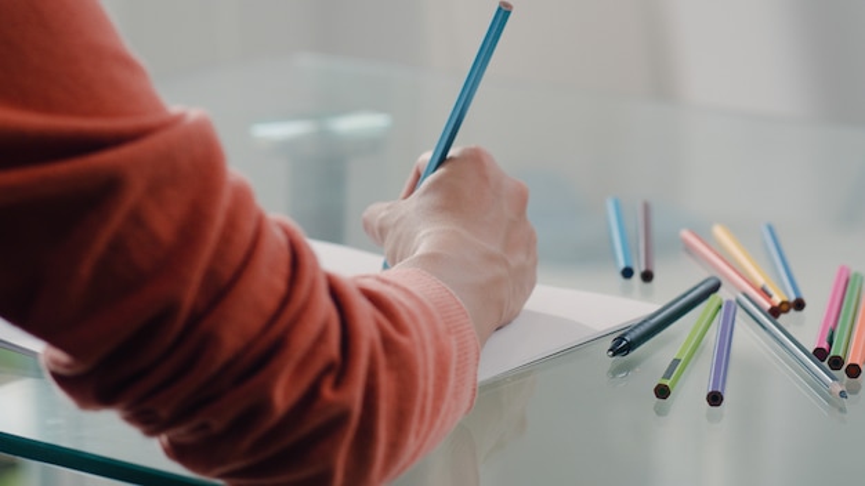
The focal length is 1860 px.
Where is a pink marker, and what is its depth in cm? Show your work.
Location: (832, 314)
Endpoints: (820, 359), (846, 265)
Size in the image = √((846 - 820)² + (359 - 265)²) = 98 px
Real size ≈ 7.4 cm
Depth = focal length · real size / size in the image = 1860 · 7.4 / 98 = 140.4 cm
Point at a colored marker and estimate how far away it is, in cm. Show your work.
Location: (662, 318)
Endpoints: (607, 355), (719, 279)
Size in the image = √((719 - 607)² + (355 - 279)²) = 135 px
Real size ≈ 10.1 cm
Depth = focal length · real size / size in the image = 1860 · 10.1 / 135 = 139.2 cm
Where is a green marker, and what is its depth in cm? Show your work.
Location: (688, 348)
Endpoints: (659, 398), (719, 296)
Size in the image = √((719 - 659)² + (398 - 296)²) = 118 px
Real size ≈ 8.5 cm
Depth = focal length · real size / size in the image = 1860 · 8.5 / 118 = 134.0 cm
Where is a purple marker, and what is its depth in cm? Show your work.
Location: (721, 354)
Endpoints: (713, 406), (730, 300)
Size in the image = √((730 - 713)² + (406 - 300)²) = 107 px
Real size ≈ 7.7 cm
Depth = focal length · real size / size in the image = 1860 · 7.7 / 107 = 133.9 cm
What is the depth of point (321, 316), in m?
1.07
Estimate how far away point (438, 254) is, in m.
1.31
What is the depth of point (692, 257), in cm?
157.5
